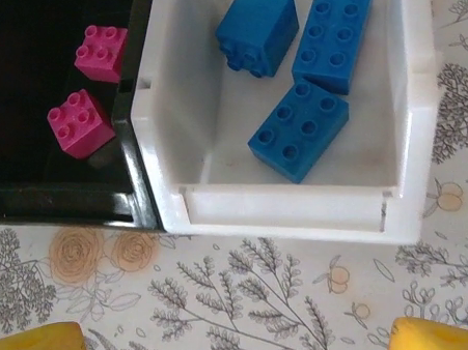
Would moving the gripper to the right take it away from the dark-blue studded plastic brick located at column 299, row 129? Return a boolean.
False
Which direction in the image, down or up, should the blue brick located at column 257, row 29 be moved toward the pink brick located at column 80, row 124?
Down
Quick one: is the gripper right or left of the white rectangular bin located at column 198, row 110 in the frame?
Right
If you start at the blue brick located at column 257, row 29 and move toward the dark-blue studded plastic brick located at column 299, row 129 in the picture, do you go down or up?
Down
